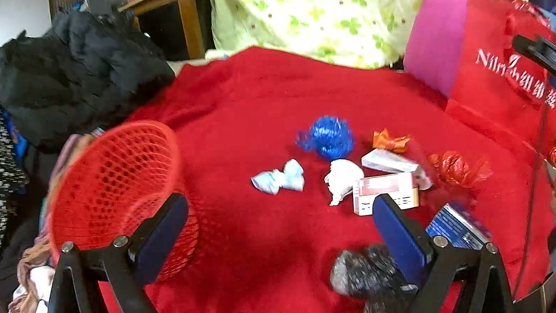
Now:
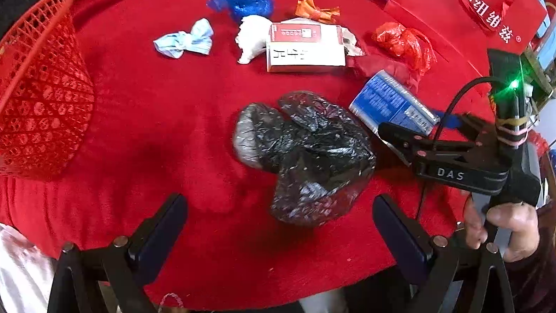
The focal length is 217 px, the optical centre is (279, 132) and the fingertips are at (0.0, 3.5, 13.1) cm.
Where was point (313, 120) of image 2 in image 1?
[392, 266]
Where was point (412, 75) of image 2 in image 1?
[472, 195]
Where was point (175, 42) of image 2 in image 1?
[271, 180]
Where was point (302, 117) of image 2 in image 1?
[384, 263]
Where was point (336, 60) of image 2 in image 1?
[410, 203]
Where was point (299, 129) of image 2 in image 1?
[381, 272]
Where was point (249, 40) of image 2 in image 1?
[338, 187]
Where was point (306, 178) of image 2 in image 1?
[385, 310]
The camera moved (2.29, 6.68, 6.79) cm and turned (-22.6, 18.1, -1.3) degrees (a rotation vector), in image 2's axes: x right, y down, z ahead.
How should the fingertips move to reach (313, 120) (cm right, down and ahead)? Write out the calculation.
Match in image 1: (392, 266)
Lens distortion: too large to triangulate
Depth ≈ 17.0 cm
Right of the camera = (x − centre x) × depth / focal length = (313 − 279) × 17.0 / 217 = 2.7 cm
Down from the camera = (y − centre y) × depth / focal length = (120 − 132) × 17.0 / 217 = -0.9 cm
From the fingertips = (right, down, depth) − fingertips = (2.7, -0.9, 17.0) − (0.0, 3.5, 13.1) = (2.7, -4.4, 3.9) cm
Between the fingers? no
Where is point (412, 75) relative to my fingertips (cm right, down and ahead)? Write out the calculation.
Match in image 1: (472, 195)
Lens distortion: too large to triangulate
Depth ≈ 24.5 cm
Right of the camera ≈ 17.9 cm
Down from the camera ≈ -7.7 cm
From the fingertips = (right, down, depth) − fingertips = (17.9, -7.7, 24.5) − (0.0, 3.5, 13.1) = (17.9, -11.2, 11.4) cm
Between the fingers? no
